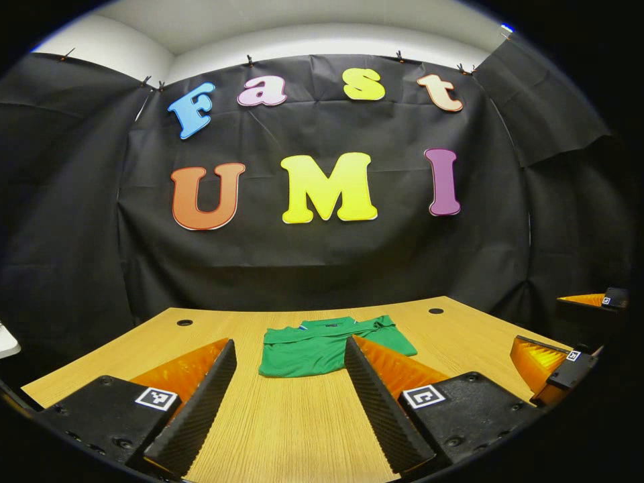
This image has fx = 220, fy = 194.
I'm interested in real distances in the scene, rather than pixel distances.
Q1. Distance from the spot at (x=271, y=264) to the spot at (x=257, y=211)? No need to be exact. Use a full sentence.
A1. As the crow flies, the spot at (x=257, y=211) to the spot at (x=271, y=264) is 22 cm.

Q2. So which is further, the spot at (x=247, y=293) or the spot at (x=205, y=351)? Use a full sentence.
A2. In terms of distance to the camera, between the spot at (x=247, y=293) and the spot at (x=205, y=351) the larger belongs to the spot at (x=247, y=293).

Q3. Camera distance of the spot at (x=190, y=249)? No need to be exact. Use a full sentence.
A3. In this image, the depth of the spot at (x=190, y=249) is roughly 68 cm.

